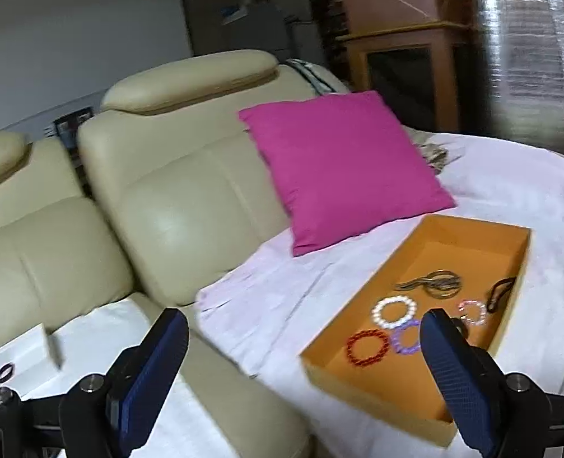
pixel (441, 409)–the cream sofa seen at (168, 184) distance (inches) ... 26
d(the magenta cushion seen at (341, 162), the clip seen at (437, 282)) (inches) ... 13
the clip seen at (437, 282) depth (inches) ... 19
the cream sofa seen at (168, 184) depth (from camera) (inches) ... 28
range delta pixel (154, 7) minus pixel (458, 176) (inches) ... 108
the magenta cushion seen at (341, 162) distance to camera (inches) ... 28
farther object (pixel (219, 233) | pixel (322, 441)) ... pixel (219, 233)
